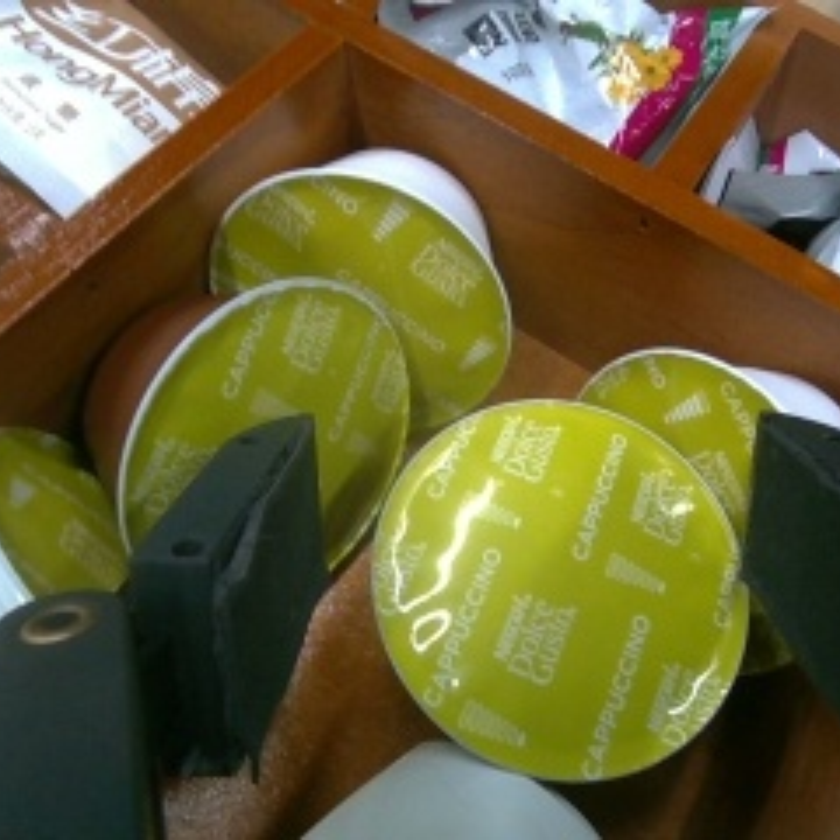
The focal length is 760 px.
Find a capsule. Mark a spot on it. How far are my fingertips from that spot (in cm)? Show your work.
Where the fingertips would meet: pixel (527, 470), depth ≈ 11.4 cm
Capsule: pixel (558, 586), depth ≈ 9.9 cm
Forward = object depth − fingertip depth = 9.9 − 11.4 = -1.5 cm
Right of the fingertips ≈ 0.3 cm
Down from the fingertips ≈ 1.4 cm
Total distance = √(forward² + right² + down²) = √((-1.5)² + 0.3² + 1.4²) = 2.1 cm
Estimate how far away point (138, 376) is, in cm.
10.4
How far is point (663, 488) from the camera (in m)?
0.095
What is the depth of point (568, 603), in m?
0.099
